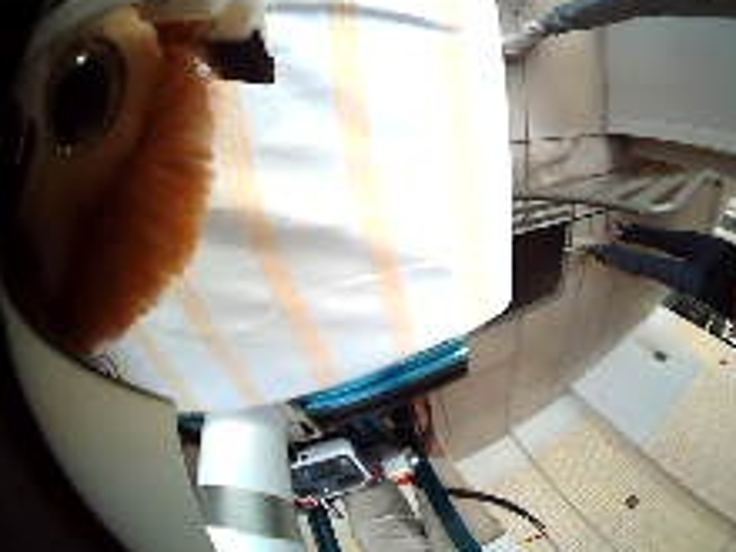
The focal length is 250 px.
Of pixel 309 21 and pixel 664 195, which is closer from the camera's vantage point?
pixel 309 21

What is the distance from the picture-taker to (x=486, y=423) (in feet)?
6.335

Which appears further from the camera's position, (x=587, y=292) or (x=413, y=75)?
(x=587, y=292)

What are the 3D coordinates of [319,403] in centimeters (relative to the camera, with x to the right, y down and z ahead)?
(-6.7, 15.8, 31.5)

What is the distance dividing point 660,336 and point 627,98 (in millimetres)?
2990

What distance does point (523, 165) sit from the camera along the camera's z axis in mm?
871

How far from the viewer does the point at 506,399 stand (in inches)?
70.77

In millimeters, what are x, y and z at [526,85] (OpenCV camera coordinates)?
(616, -772, 686)

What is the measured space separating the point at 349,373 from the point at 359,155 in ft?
0.518

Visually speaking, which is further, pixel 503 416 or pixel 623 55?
pixel 503 416

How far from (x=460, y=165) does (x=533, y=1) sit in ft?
4.105

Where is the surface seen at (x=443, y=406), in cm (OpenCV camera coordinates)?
(43.9, 88.6, 158.9)

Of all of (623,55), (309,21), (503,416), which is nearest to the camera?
(309,21)

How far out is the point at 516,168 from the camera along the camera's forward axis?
2.870 feet

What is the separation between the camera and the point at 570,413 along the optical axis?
1.956m

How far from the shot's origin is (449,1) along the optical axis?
8.3cm

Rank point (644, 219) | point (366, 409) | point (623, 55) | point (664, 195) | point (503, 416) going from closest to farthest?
point (664, 195) < point (366, 409) < point (623, 55) < point (644, 219) < point (503, 416)

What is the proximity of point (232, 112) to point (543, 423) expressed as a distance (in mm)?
3136

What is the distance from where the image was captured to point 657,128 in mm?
508

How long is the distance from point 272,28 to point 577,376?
324.1 centimetres

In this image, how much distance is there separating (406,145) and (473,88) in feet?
0.186

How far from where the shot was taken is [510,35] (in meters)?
0.559

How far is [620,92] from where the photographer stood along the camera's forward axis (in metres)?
0.601
